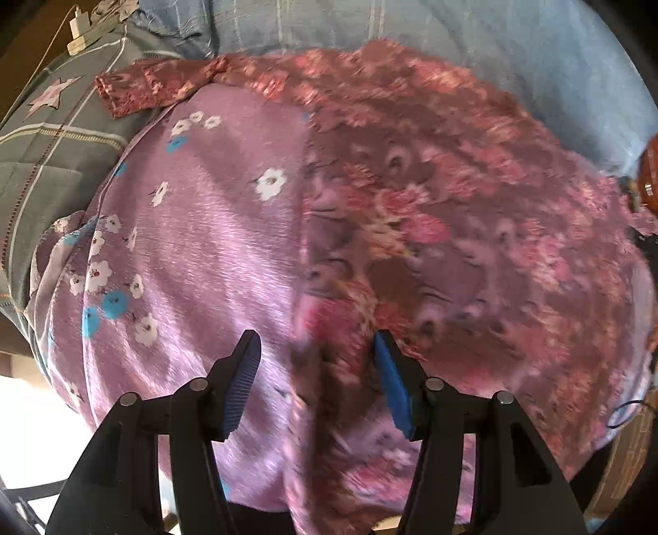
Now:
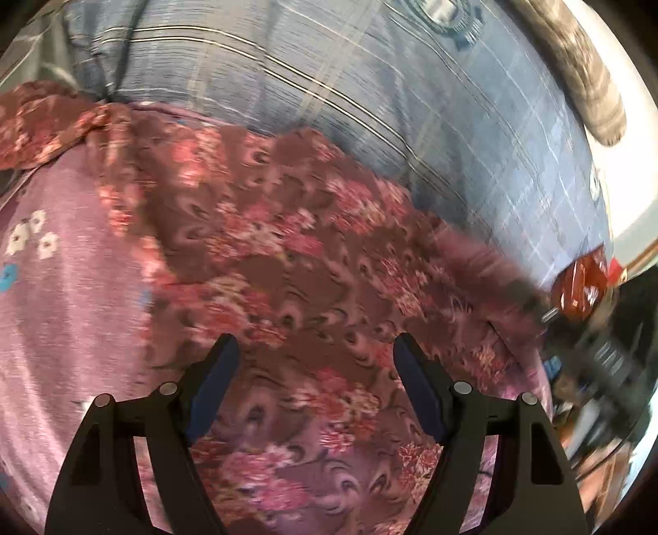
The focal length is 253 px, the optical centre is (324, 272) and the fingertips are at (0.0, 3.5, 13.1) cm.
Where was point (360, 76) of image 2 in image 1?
[402, 1]
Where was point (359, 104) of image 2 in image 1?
[410, 19]
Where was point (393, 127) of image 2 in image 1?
[442, 31]
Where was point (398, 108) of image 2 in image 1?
[439, 17]
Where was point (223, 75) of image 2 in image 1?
[302, 23]
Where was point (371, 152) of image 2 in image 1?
[434, 49]
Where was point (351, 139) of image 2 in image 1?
[416, 44]
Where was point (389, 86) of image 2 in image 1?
[425, 3]
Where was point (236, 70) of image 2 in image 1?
[311, 18]
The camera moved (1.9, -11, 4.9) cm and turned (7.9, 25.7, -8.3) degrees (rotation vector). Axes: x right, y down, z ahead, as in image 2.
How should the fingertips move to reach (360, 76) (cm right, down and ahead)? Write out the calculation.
Match in image 1: (402, 1)
Lens distortion: too large to triangulate
Depth by eye: about 19.1 cm
Right of the camera: about 3.6 cm
Down from the camera: about -19.3 cm
From the fingertips = (right, down, depth) - fingertips = (3.6, -19.3, 19.1) - (0.0, 3.5, 13.1) = (3.6, -22.8, 6.0) cm
If I closed now, would that point be between the fingertips? no
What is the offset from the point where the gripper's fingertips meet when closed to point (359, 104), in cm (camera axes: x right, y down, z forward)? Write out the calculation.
Match in image 1: (410, 19)
Lens distortion: too large to triangulate
Depth by eye: about 21.3 cm
Right of the camera: about 3.5 cm
Down from the camera: about -17.1 cm
From the fingertips = (right, down, depth) - fingertips = (3.5, -17.1, 21.3) - (0.0, 3.5, 13.1) = (3.5, -20.6, 8.2) cm
If I closed now, would that point be between the fingertips? no
